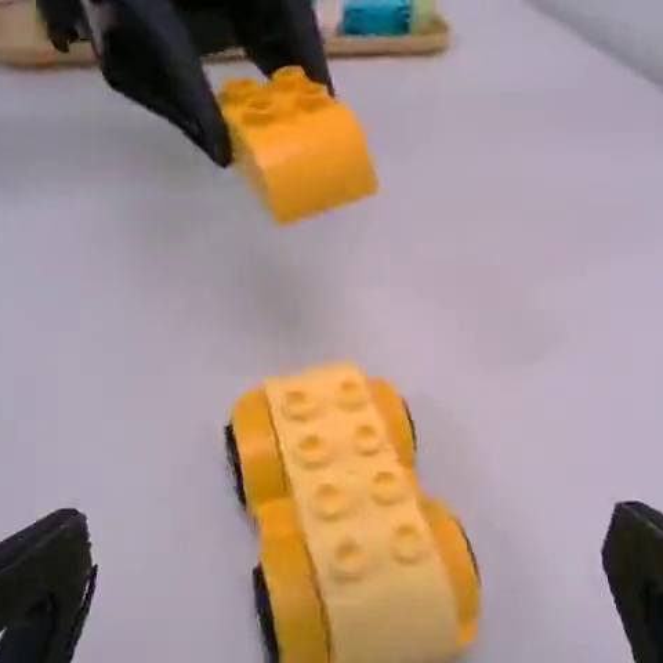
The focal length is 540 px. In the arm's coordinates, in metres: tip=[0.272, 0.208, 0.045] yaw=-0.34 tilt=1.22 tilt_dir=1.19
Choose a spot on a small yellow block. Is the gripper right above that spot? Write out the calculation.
Small yellow block: at (297, 141)
Going straight down, the gripper lands at: (332, 618)
Error right in the picture ≈ -0.016 m
Error up in the picture ≈ 0.099 m
Picture right, in the arm's axes = (cos(yaw), sin(yaw)) = (cos(-0.34), sin(-0.34)) = (0.943, -0.333)
Picture up, in the arm's axes = (-sin(yaw), cos(yaw)) = (0.333, 0.943)
Move = error right × picture right + error up × picture up = -0.016 × (0.943, -0.333) + 0.099 × (0.333, 0.943) = (0.018, 0.099) m
New position = tip + move = (0.272, 0.208) + (0.018, 0.099) = (0.290, 0.307) m
Length of the move = √(0.018² + 0.099²) = 0.101 m
Lined up (within 0.02 m)? 0.101 ≥ 0.02, so no
